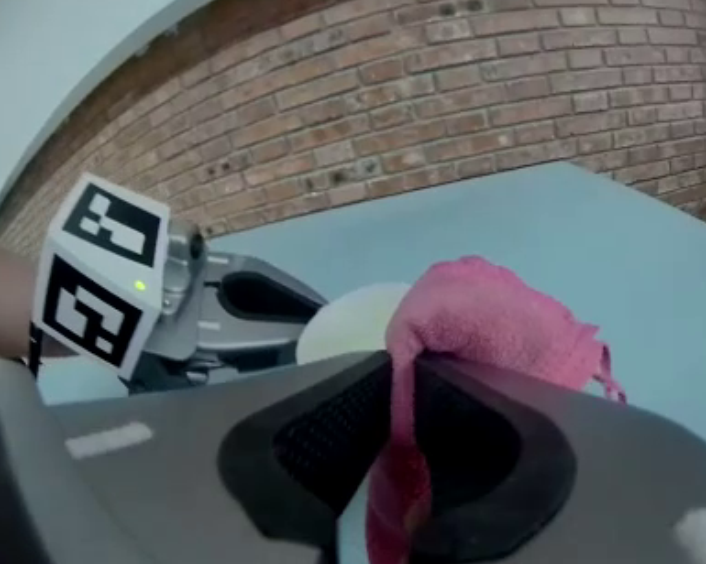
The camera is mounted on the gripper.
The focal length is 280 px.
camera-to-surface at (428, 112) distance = 57 cm
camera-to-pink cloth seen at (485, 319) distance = 10 cm
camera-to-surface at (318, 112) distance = 63 cm
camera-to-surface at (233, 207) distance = 83 cm
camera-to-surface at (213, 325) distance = 17 cm
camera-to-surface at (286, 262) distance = 53 cm
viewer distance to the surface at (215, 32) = 56 cm
